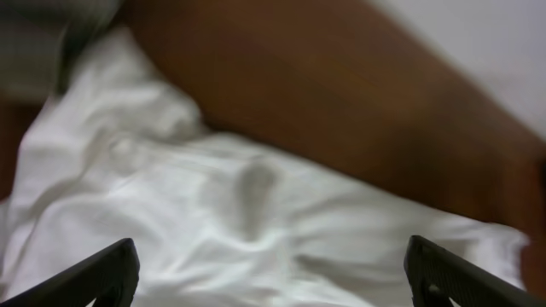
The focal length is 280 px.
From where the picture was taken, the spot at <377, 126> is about 28.9 cm away.
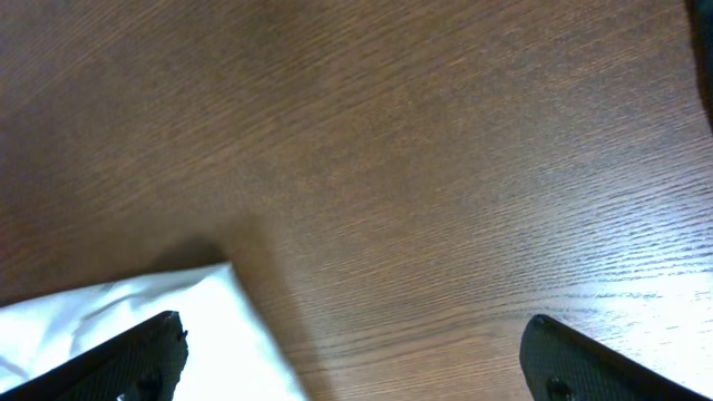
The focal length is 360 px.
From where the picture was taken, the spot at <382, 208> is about 22.9 cm away.
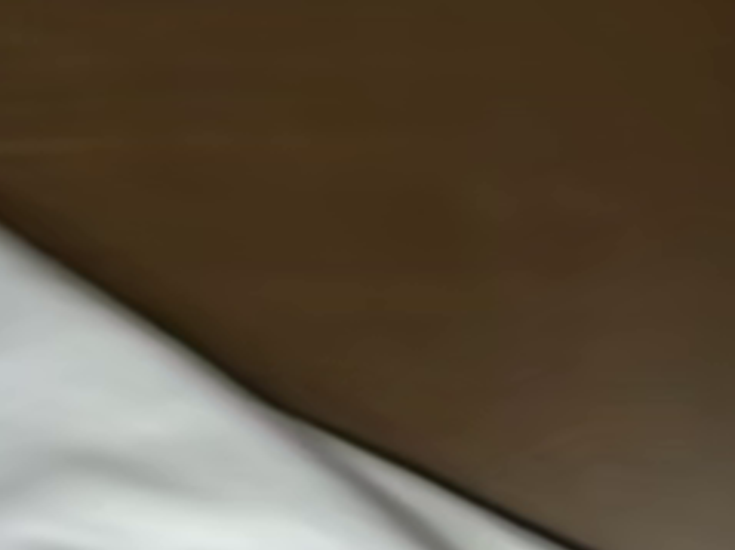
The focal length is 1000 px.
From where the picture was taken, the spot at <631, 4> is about 27.9 cm away.
